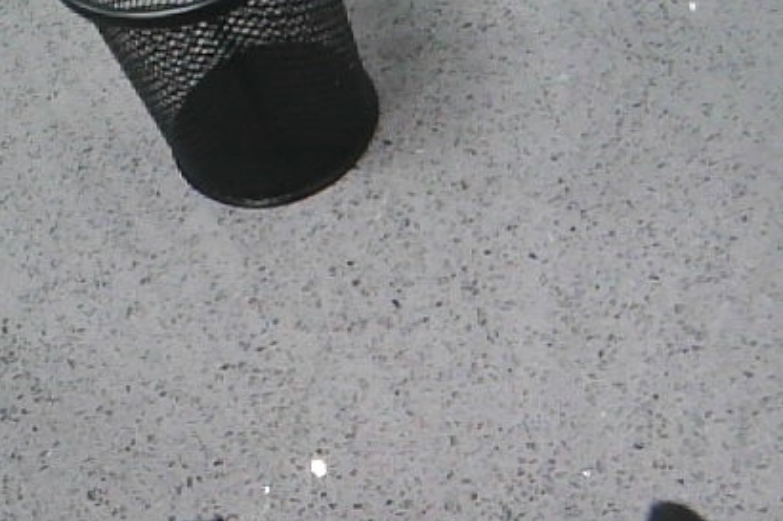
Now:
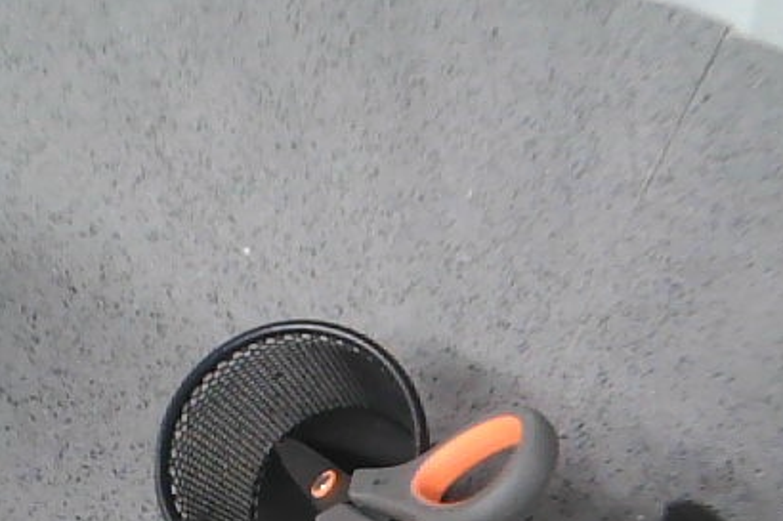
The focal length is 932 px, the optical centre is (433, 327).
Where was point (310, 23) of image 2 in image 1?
out of view
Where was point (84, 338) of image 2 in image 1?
out of view
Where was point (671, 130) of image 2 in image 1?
out of view
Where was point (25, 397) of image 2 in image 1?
out of view
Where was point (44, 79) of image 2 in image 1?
out of view
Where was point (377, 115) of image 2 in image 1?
out of view
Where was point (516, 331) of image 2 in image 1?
out of view
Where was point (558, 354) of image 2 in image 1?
out of view
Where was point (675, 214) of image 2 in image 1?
out of view
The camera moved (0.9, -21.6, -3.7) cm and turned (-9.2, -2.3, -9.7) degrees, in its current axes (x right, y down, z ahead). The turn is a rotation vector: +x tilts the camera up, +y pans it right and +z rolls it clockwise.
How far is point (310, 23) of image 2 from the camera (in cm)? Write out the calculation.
In image 1: out of view, so can't triangulate
Depth by eye ≈ 47.6 cm
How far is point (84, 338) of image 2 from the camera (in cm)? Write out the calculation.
In image 1: out of view, so can't triangulate
Depth by eye ≈ 42.7 cm
